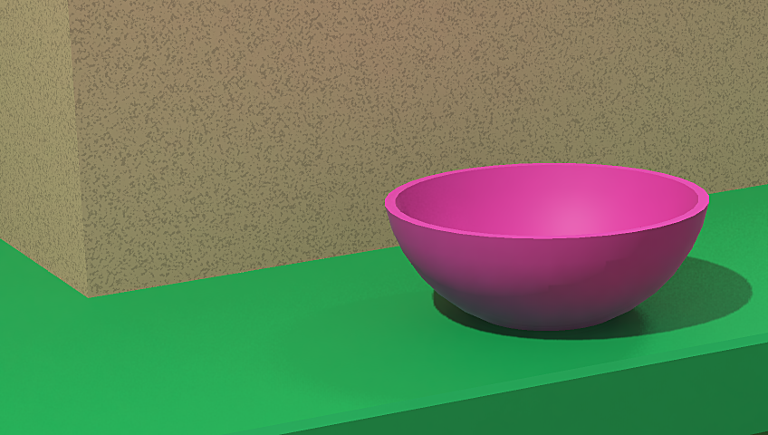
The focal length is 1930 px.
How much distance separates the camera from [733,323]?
1.781 feet

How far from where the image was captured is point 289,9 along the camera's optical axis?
0.600 meters

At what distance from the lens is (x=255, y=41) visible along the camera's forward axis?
1.957 ft

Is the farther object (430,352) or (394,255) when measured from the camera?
(394,255)

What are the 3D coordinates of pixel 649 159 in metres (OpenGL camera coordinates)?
(0.093, 0.021, -0.678)

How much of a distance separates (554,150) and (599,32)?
0.043m

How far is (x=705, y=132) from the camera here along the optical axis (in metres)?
0.688

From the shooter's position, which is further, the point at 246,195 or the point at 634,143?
the point at 634,143

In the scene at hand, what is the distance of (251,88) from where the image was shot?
0.599 metres

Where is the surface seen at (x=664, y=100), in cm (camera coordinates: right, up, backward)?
(9.8, 4.1, -67.6)

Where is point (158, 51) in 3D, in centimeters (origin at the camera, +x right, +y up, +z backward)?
(-6.8, 5.0, -58.2)

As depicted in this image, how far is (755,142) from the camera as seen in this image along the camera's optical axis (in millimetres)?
700

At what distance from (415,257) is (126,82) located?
0.356 feet

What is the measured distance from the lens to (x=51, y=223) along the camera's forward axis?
609 millimetres

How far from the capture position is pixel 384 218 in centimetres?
63.1

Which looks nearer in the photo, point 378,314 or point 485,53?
point 378,314

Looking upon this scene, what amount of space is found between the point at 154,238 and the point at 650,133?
187mm

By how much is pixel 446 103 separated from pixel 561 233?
0.070 meters

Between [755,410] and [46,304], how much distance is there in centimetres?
21.1

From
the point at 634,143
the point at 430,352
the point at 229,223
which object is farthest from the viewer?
the point at 634,143

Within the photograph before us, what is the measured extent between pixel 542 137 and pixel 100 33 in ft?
0.533

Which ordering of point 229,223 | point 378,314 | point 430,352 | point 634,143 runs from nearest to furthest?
point 430,352 → point 378,314 → point 229,223 → point 634,143

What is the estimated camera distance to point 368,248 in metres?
0.631
